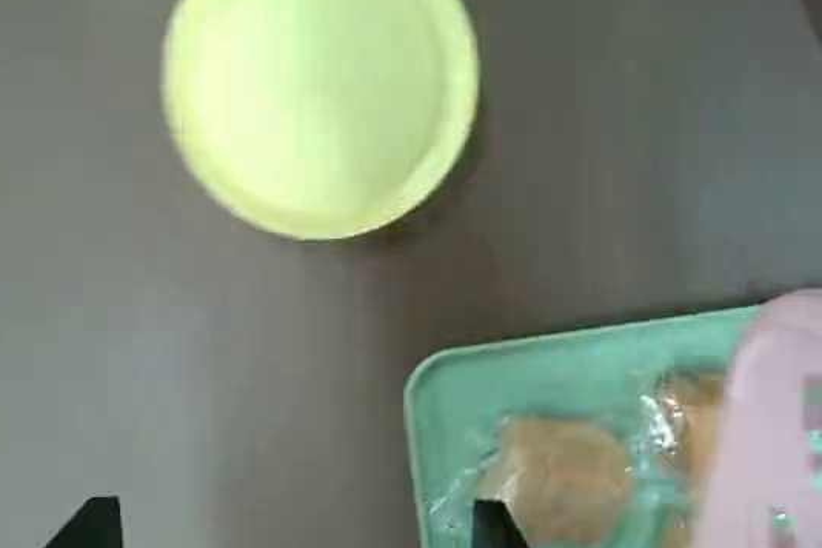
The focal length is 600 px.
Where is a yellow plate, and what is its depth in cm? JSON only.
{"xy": [320, 66], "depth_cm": 36.8}
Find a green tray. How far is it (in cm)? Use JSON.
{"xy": [591, 374], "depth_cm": 40.8}
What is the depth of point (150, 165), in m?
0.381
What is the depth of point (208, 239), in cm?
39.0
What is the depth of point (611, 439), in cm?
41.6
